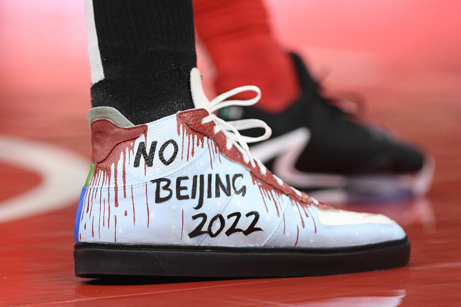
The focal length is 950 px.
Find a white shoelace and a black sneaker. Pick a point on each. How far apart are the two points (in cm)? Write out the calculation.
White shoelace: pixel (240, 125), depth ≈ 91.6 cm
Black sneaker: pixel (335, 150), depth ≈ 129.8 cm
Difference in the image plane ≈ 13.5 cm
Depth difference = 129.8 − 91.6 = 38.2 cm
Total distance = √(difference in the image plane² + depth difference²) = √(13.5² + 38.2²) = 40.5 cm
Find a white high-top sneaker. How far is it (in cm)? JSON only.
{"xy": [211, 205], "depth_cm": 85.7}
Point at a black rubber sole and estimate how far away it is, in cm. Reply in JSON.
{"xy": [234, 261], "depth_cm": 85.6}
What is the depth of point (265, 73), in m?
1.333
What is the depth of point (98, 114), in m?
0.856
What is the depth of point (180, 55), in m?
0.868
